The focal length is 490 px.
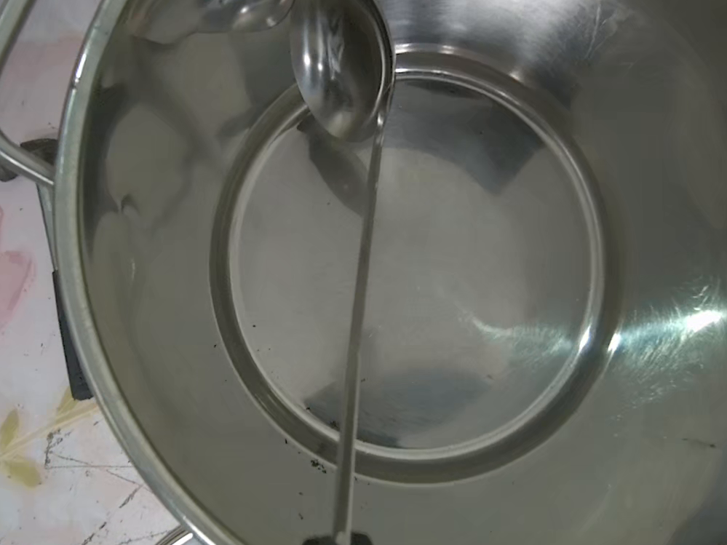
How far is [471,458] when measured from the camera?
30.1 centimetres

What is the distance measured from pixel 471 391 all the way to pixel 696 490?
0.143 meters

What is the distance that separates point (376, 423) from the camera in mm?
308

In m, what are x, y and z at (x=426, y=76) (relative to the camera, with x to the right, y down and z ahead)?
(0.040, -0.120, 0.328)

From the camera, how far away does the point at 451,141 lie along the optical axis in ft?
1.082

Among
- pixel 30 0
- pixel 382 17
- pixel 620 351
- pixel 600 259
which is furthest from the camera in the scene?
pixel 600 259

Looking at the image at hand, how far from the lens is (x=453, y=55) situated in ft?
1.049

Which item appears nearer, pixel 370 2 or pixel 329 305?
pixel 370 2

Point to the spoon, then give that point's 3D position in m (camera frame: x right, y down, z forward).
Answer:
[343,57], at (-0.010, -0.090, 0.223)

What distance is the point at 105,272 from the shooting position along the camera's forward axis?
165 mm

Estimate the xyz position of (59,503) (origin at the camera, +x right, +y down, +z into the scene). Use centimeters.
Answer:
(-20.0, 14.2, 30.5)

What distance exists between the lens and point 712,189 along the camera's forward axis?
0.226m

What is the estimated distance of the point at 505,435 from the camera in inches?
11.95

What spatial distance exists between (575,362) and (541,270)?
5.7 centimetres

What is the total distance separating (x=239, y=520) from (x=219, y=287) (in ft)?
0.595

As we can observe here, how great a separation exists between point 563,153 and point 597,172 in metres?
0.023

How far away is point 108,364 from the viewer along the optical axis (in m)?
0.149

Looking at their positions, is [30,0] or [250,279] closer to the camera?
[30,0]

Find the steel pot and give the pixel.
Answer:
(623, 535)
